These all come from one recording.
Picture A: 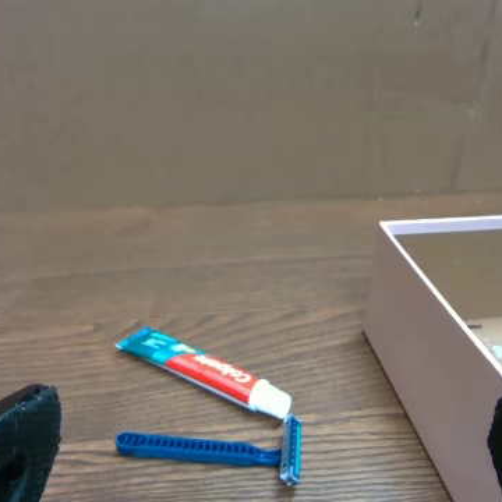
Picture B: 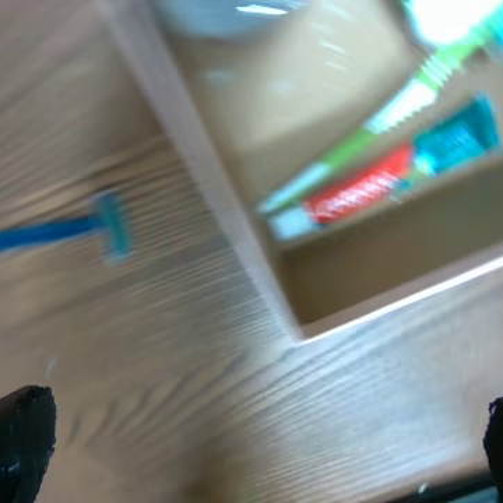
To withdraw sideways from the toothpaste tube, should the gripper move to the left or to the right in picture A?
Right.
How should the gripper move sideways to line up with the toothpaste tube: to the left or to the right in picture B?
Right.
